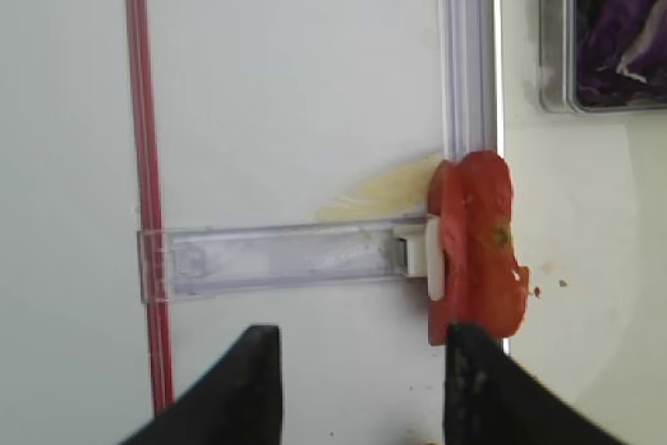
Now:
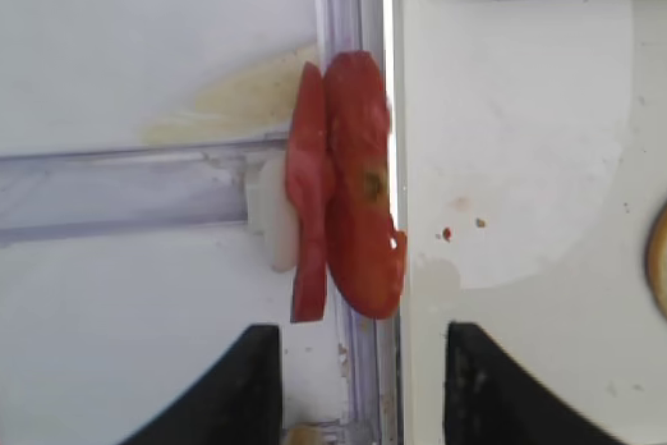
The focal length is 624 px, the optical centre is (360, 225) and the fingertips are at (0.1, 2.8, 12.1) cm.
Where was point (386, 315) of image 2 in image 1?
[512, 331]
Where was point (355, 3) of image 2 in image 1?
[478, 120]
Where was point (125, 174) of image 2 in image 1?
[303, 243]
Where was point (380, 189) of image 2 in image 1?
[506, 240]
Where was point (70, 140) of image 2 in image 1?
[268, 217]
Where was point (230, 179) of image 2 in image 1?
[377, 248]
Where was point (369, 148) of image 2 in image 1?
[499, 211]
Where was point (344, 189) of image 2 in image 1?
[475, 245]
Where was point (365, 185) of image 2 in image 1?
[495, 237]
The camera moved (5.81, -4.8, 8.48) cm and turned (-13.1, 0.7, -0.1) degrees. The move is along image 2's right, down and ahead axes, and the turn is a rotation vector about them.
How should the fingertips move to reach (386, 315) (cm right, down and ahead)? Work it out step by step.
Match in image 1: (512, 331)
Lens distortion: small
Corrected for the turn = (512, 331) rotated by (13.1, -0.7, 0.1) degrees = (502, 187)
Disparity in y = 187 - 315 = -128 px
Pixels from centre = 187 - 225 = -38 px
Depth = (focal length * move down - pixels from centre * move ahead) / disparity = (624 * (-4.8) - (-38) * 8.48) / (-128) = (-2995.2 - (-322.24)) / (-128) = -2672.96 / (-128) = 20.9 cm
Right of the camera = (x - centre x) * depth / focal length = (386 - 360) * 20.9 / 624 = 0.9 cm
Down from the camera = (y - centre y) * depth / focal length = (315 - 225) * 20.9 / 624 = 3.0 cm
Offset = (right, down, depth) - fingertips = (0.9, 3.0, 20.9) - (0.1, 2.8, 12.1) = (0.8, 0.2, 8.8) cm
Between the fingers? no
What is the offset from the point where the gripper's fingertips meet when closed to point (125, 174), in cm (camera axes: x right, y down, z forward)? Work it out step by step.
Match in image 1: (303, 243)
Lens distortion: small
Corrected for the turn = (303, 243) rotated by (13.1, -0.7, 0.1) degrees = (294, 98)
Disparity in x = 294 - 125 = 169 px
Pixels from centre = 294 - 360 = -66 px
Depth = (focal length * move right - pixels from centre * move ahead) / disparity = (624 * 5.81 - (-66) * 8.48) / 169 = (3625.44 - (-559.68)) / 169 = 4185.12 / 169 = 24.8 cm
Right of the camera = (x - centre x) * depth / focal length = (125 - 360) * 24.8 / 624 = -9.3 cm
Down from the camera = (y - centre y) * depth / focal length = (174 - 225) * 24.8 / 624 = -2.0 cm
Offset = (right, down, depth) - fingertips = (-9.3, -2.0, 24.8) - (0.1, 2.8, 12.1) = (-9.4, -4.8, 12.7) cm
Between the fingers? no
